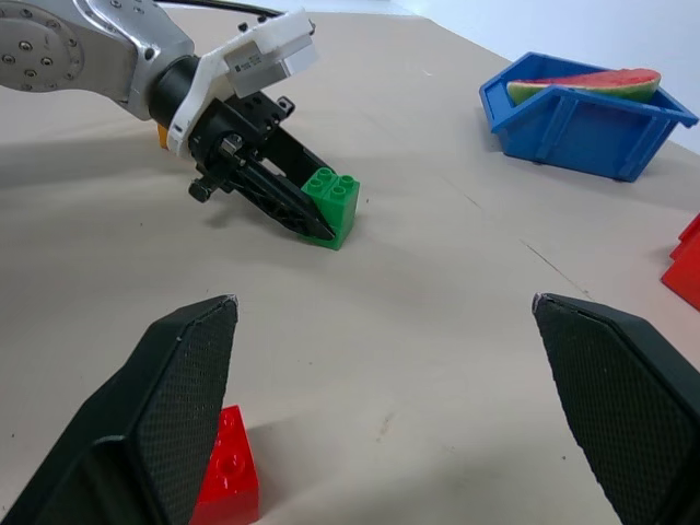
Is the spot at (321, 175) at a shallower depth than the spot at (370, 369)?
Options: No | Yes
No

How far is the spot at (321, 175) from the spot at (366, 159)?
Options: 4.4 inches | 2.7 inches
4.4 inches

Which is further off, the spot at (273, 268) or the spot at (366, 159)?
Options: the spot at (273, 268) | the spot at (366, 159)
the spot at (366, 159)

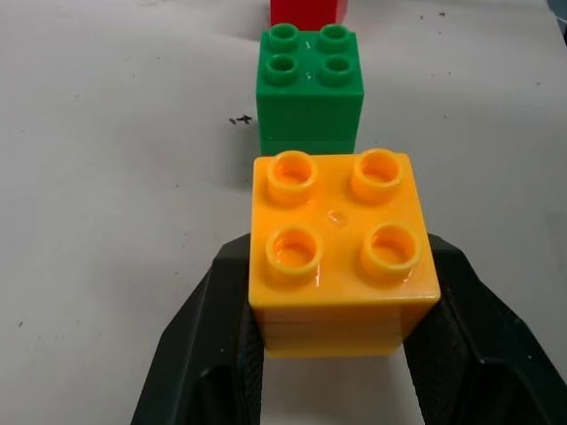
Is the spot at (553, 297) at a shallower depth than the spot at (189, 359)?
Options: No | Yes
No

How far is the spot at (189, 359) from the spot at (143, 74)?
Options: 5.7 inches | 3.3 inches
5.7 inches

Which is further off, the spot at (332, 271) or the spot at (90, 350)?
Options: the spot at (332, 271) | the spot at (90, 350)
the spot at (90, 350)

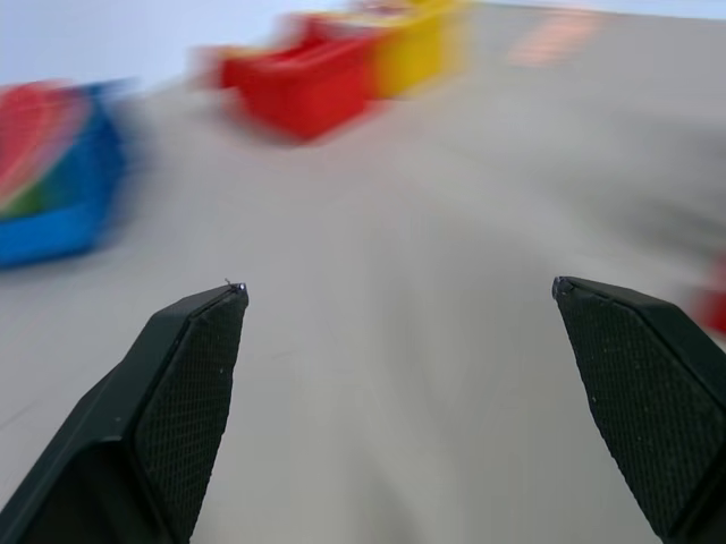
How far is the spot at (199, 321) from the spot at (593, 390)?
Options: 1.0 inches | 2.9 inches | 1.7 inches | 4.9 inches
2.9 inches

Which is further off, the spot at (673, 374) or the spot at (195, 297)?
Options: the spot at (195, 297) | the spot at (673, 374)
the spot at (195, 297)

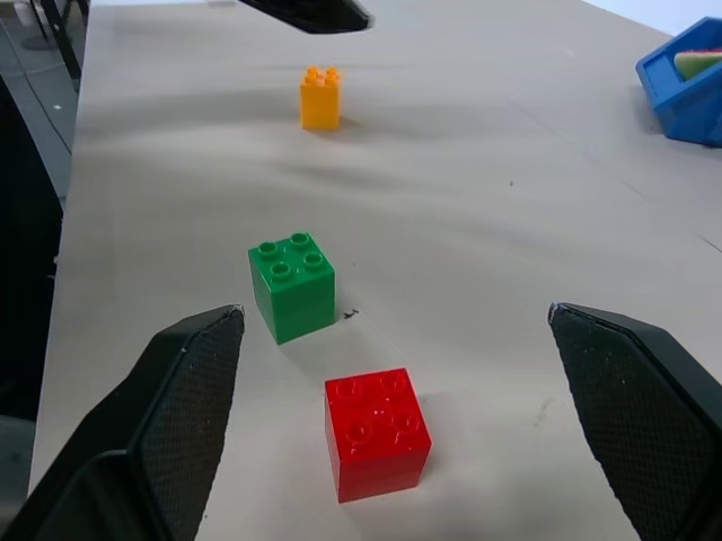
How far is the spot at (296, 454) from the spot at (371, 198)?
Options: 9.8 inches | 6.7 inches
6.7 inches

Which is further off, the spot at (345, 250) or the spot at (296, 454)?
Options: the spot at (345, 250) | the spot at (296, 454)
the spot at (345, 250)

